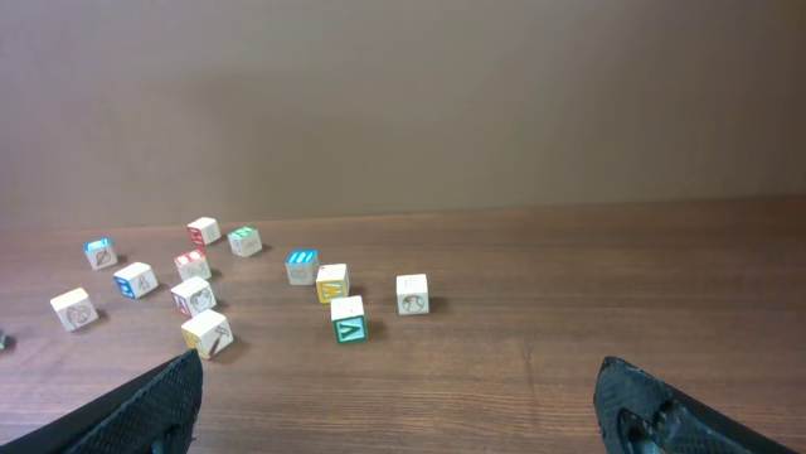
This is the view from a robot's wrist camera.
The physical width of the small wooden cube at (205, 329) comes out to 3.9cm.
The span of the green-faced cube at (348, 319) along its longest direction is 4.0cm.
From the viewpoint of this photo, the small wooden cube at (205, 329) is 36.8cm away.
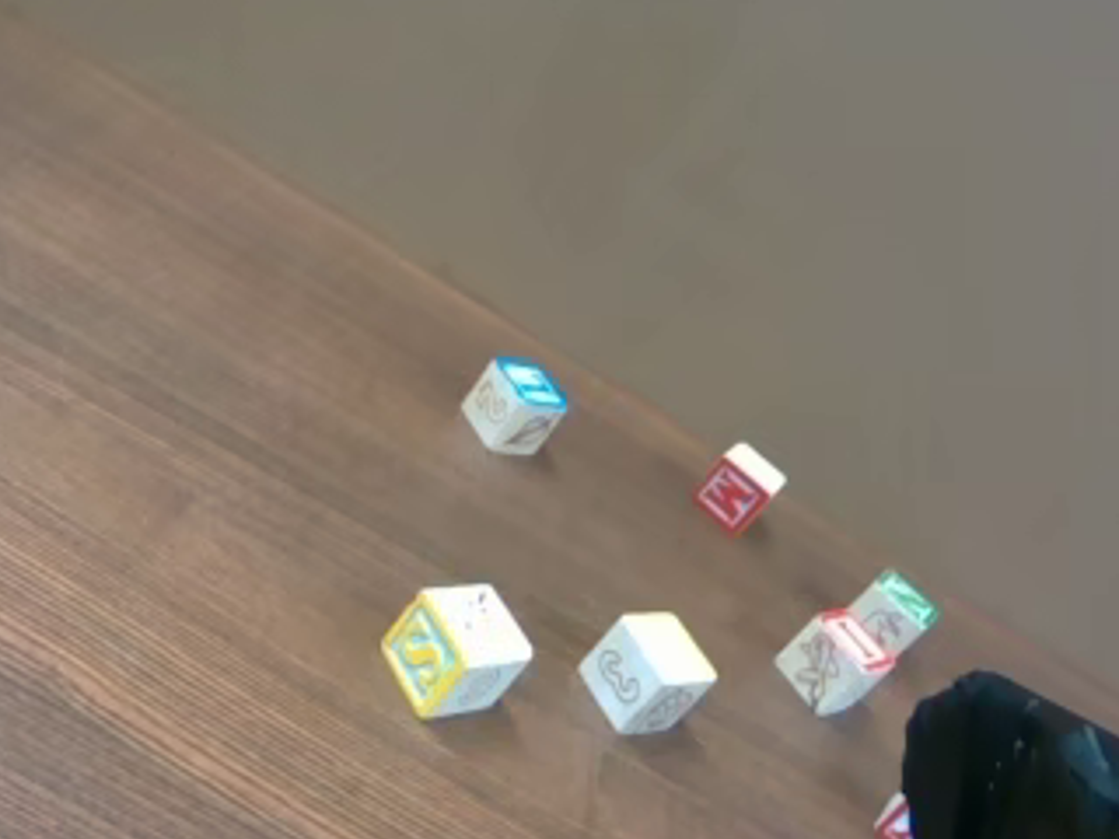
From the viewpoint of this photo, the small wooden cube at (645, 672) is 38.5cm away.
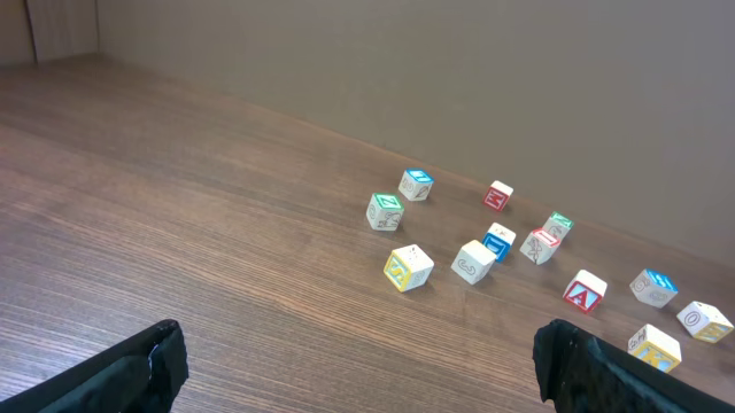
From the viewpoint of this photo, the green-faced cube at (386, 207) is 40.3cm away.
